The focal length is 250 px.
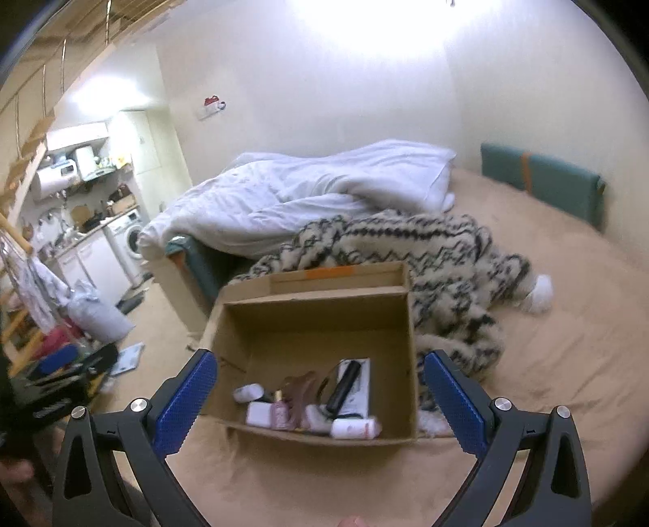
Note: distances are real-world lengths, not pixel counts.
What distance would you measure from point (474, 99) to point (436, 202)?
46.90 inches

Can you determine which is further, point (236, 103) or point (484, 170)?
point (236, 103)

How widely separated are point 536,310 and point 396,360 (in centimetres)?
32.0

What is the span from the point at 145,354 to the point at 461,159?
2.655 metres

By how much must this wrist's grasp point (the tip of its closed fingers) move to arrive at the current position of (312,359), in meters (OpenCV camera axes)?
(-0.019, 0.094, 0.272)

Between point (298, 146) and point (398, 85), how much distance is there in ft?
2.846

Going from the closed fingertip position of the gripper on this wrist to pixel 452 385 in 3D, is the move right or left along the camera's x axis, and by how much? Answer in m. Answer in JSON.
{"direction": "right", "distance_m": 0.049}

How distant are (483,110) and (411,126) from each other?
1.827ft

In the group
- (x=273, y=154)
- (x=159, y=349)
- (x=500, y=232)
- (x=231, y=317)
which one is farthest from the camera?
(x=273, y=154)

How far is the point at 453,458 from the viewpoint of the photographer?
0.763 feet

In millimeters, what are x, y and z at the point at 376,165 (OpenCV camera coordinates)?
(253, -545, 1069)

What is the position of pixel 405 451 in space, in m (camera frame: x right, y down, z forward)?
(0.111, 0.228, 0.264)

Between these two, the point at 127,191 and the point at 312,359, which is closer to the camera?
the point at 312,359

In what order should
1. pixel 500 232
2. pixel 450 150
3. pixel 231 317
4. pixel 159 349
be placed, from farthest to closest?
1. pixel 159 349
2. pixel 450 150
3. pixel 500 232
4. pixel 231 317

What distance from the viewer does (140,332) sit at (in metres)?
1.528

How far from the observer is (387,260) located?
534 millimetres

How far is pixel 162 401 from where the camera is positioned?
6.9 cm

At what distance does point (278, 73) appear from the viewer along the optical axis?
4.164 ft

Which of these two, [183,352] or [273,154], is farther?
[273,154]

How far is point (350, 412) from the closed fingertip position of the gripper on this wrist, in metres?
0.221

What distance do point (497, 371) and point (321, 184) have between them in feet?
2.454

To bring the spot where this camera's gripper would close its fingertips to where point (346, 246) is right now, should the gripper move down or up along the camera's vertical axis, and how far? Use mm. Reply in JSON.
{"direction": "up", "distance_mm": 117}

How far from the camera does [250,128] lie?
147.6 cm

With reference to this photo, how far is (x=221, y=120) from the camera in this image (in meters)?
1.429

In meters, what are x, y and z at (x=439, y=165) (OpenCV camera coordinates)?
(0.563, -0.559, 1.013)

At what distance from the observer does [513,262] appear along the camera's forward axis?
0.421m

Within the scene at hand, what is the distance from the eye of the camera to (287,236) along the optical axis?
2.213 feet
